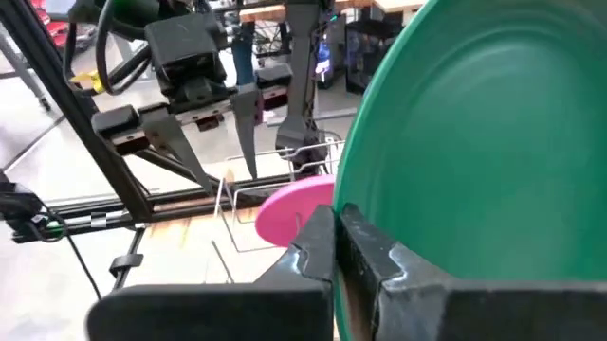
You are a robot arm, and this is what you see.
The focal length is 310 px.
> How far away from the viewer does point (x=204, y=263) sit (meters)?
0.569 meters
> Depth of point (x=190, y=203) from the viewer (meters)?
0.682 meters
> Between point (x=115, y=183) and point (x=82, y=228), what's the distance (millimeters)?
168 millimeters
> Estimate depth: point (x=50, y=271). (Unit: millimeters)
1517 millimeters
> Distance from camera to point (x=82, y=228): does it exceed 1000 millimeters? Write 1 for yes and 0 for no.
0
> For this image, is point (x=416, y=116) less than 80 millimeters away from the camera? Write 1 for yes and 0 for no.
0
